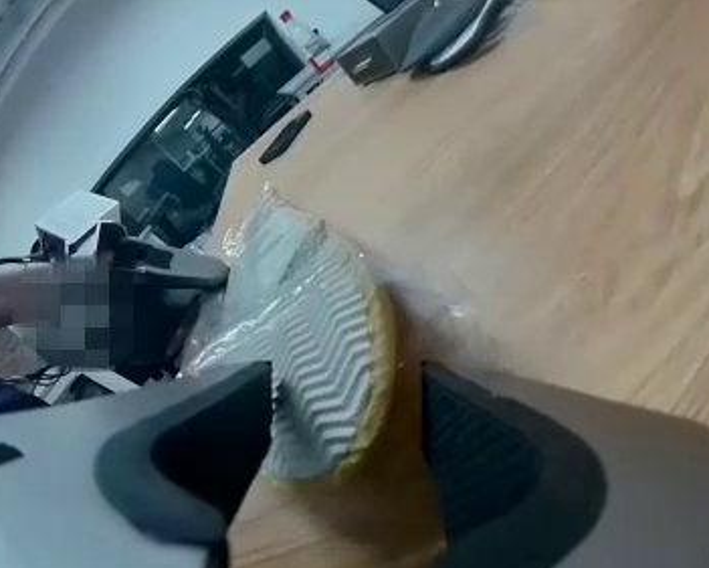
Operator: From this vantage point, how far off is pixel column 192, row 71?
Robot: about 1983 millimetres
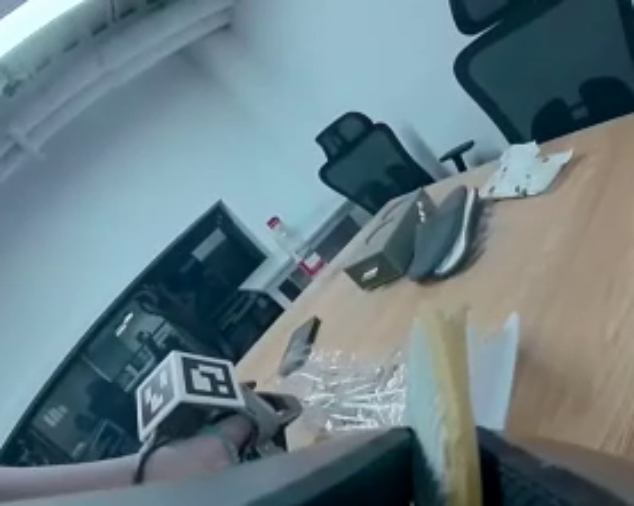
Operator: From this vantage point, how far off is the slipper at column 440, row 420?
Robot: about 84 millimetres
